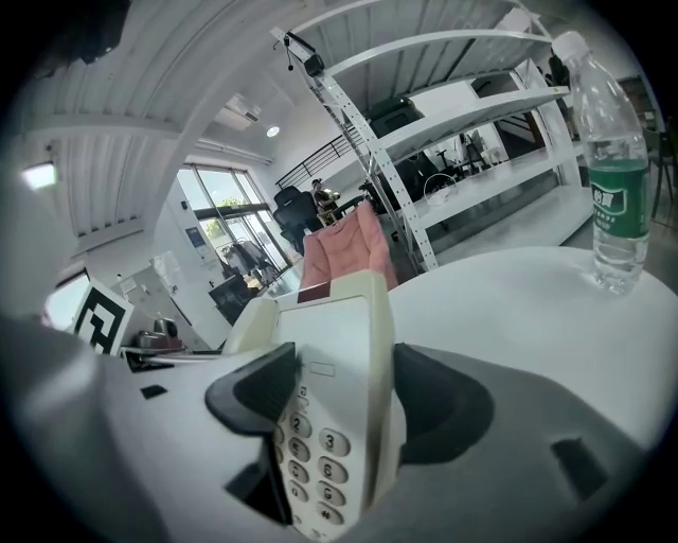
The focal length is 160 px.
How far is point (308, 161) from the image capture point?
6.208 meters

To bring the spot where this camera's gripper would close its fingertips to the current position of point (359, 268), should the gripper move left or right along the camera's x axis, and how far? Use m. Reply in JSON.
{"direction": "right", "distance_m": 0.150}

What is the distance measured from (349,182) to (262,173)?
3.877 meters

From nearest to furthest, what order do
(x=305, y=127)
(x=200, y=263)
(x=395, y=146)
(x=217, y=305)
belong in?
1. (x=395, y=146)
2. (x=217, y=305)
3. (x=200, y=263)
4. (x=305, y=127)

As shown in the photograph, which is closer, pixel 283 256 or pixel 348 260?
pixel 348 260

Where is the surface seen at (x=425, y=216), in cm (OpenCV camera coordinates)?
(35.5, -20.2, 59.5)

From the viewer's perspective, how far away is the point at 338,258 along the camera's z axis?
3.956 ft

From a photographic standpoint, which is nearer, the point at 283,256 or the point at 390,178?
the point at 390,178

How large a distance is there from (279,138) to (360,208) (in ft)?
24.010

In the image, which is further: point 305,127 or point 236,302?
point 305,127

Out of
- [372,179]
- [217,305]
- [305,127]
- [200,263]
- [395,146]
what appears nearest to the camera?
[395,146]

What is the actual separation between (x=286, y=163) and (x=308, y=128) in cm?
178.8

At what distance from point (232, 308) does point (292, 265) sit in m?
3.206

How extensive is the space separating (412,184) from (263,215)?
19.174ft

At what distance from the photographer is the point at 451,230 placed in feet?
3.845

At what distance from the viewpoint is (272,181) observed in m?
6.568

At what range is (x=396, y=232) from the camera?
5.720ft

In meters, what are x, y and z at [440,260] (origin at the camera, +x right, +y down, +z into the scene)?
(0.772, -0.044, 1.101)

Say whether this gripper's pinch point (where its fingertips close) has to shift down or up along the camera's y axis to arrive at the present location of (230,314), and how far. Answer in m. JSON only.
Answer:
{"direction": "down", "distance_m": 0.832}

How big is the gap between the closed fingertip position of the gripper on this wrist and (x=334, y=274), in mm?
1077

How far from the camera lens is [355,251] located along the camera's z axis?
3.748 ft

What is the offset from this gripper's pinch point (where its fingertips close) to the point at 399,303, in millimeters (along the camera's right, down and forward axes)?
(116, 15, 165)

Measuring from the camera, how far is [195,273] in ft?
8.082

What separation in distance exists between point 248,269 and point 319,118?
643.6cm

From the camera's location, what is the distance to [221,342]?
1963mm

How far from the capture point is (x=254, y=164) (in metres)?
5.787

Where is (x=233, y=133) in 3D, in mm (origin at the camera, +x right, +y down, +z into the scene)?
(-3771, -4759, 4092)
